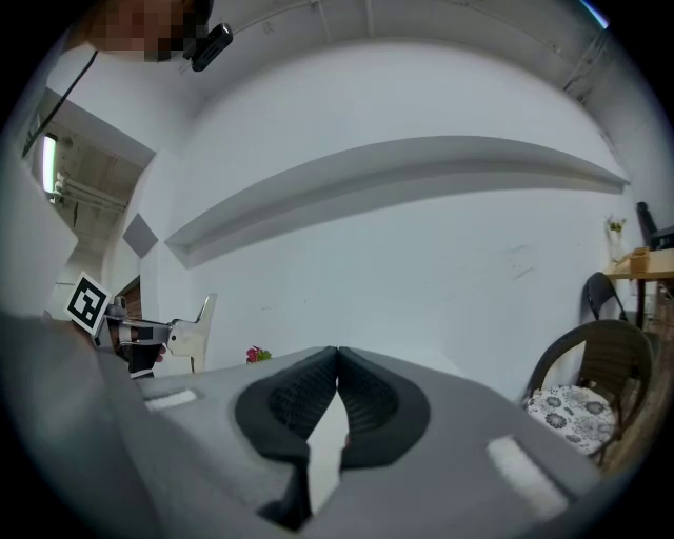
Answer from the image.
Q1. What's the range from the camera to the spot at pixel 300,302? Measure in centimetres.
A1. 58.8

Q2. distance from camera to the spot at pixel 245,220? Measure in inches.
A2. 26.8

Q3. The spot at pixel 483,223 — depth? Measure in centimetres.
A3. 48.4

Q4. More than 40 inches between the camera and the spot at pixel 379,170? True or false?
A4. false

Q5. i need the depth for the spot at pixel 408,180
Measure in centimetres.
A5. 55.8

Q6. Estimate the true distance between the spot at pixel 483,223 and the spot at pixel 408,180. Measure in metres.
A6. 0.350

